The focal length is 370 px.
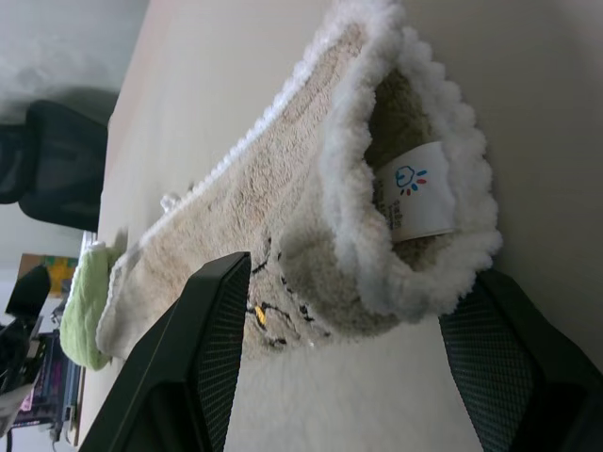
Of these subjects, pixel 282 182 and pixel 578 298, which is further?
pixel 282 182

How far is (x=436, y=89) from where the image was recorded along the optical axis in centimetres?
8.4

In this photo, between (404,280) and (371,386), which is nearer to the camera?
(404,280)

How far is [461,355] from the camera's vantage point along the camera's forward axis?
3.00 inches

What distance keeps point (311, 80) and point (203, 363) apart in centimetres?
9.5

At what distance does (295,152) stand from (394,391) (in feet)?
0.253

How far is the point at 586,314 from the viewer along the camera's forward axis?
72mm

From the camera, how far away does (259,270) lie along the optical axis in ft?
0.385

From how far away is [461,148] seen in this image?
7.9cm

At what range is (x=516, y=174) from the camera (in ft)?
0.261

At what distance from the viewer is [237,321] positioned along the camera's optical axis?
0.275 ft

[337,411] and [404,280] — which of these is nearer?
[404,280]

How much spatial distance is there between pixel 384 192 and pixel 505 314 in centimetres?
3.6

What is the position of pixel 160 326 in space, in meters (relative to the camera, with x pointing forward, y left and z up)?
(0.069, 0.025, -0.019)

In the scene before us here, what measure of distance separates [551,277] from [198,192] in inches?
6.23

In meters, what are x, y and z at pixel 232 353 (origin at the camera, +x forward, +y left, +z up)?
(0.081, 0.014, -0.028)

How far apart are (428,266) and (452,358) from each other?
0.021 meters

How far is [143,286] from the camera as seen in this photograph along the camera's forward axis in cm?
24.3

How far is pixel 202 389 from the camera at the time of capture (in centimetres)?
6.2

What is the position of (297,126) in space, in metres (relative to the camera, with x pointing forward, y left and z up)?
(0.126, 0.000, 0.033)
